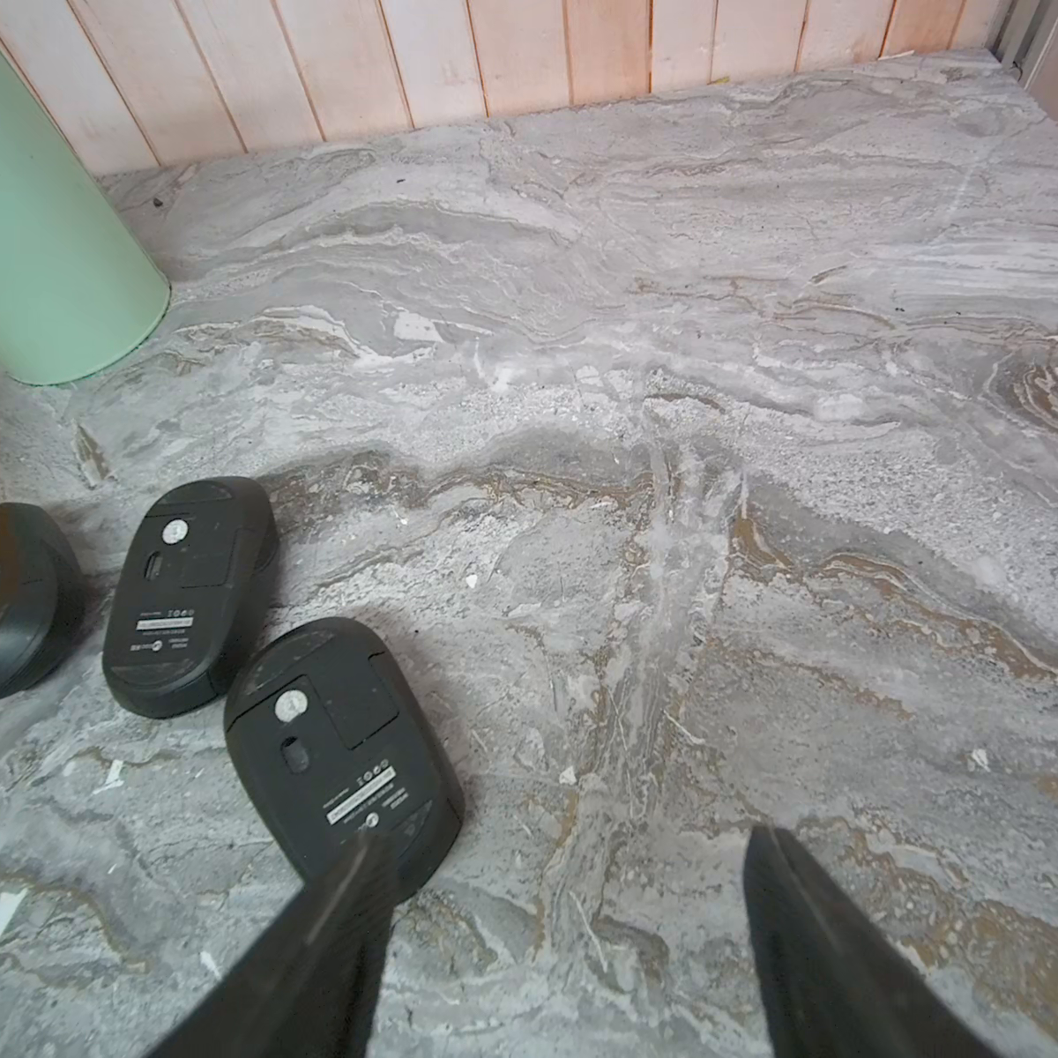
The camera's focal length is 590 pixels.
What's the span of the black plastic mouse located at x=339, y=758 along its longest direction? 95 millimetres.
